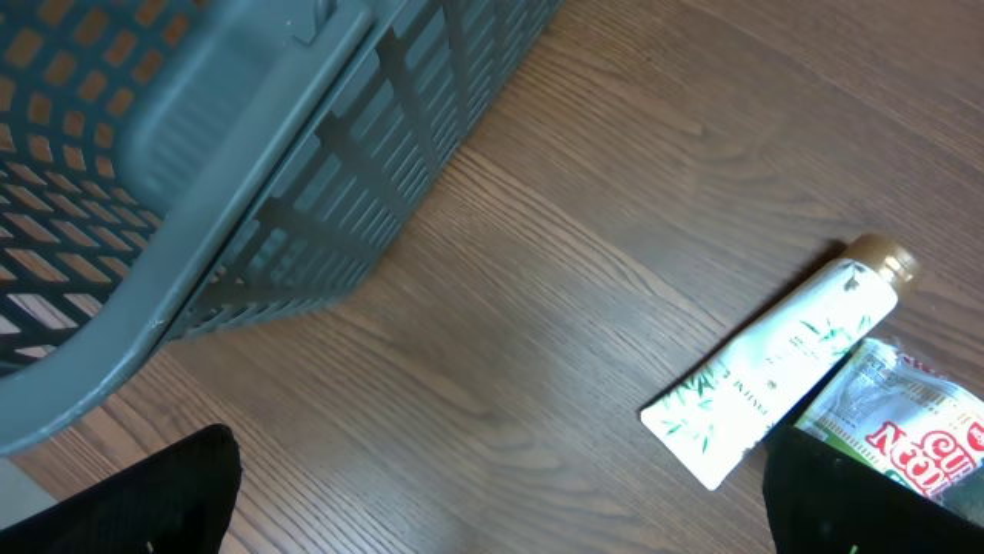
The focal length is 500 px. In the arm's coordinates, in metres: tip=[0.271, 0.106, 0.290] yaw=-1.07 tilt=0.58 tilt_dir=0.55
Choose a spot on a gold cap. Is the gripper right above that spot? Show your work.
Gold cap: at (877, 251)
Spot straight below the gripper: (503, 367)
Offset right in the picture ≈ 0.262 m
Offset up in the picture ≈ 0.087 m
Picture right, in the arm's axes = (cos(yaw), sin(yaw)) = (cos(-1.07), sin(-1.07)) = (0.480, -0.877)
Picture up, in the arm's axes = (-sin(yaw), cos(yaw)) = (0.877, 0.480)
Move = offset right * picture right + offset up * picture up = 0.262 * (0.480, -0.877) + 0.087 * (0.877, 0.480) = (0.202, -0.188) m
New position = tip + move = (0.271, 0.106) + (0.202, -0.188) = (0.473, -0.082) m
Length of the move = sqrt(0.202^2 + (-0.188)^2) = 0.276 m
Lined up (within 0.02 m)? 0.276 >= 0.02, so no
